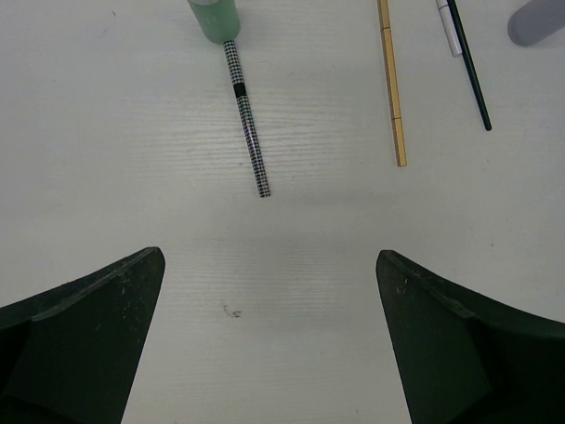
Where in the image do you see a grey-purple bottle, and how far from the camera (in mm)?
[547,8], 257 mm

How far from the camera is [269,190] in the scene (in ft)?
1.007

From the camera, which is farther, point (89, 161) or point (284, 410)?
point (284, 410)

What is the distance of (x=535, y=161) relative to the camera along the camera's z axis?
0.310 metres

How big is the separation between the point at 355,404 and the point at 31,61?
403 millimetres

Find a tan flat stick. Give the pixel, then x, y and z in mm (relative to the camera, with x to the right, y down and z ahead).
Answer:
[390, 77], at (89, -111, 298)

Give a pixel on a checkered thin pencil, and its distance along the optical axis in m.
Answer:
(247, 115), 0.297 m

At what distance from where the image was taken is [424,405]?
0.330ft

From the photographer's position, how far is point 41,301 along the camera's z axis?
8.9 cm

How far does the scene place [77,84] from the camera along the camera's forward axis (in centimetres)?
29.5

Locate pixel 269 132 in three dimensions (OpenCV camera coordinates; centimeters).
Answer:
(-1.1, -6.6, 30.3)

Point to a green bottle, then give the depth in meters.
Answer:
(211, 8), 0.234 meters

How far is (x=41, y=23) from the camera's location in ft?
0.954

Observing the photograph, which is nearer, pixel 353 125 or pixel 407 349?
pixel 407 349

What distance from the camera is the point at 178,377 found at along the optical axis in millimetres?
320

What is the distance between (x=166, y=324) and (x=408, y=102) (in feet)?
0.919

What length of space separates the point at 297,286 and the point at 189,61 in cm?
20.9

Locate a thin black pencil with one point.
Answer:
(469, 59)

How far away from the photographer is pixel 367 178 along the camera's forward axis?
0.308 metres

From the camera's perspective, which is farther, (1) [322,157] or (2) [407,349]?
(1) [322,157]

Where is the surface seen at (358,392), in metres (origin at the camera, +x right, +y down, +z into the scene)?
(0.069, 0.164, 0.326)

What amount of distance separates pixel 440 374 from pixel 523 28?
0.308m
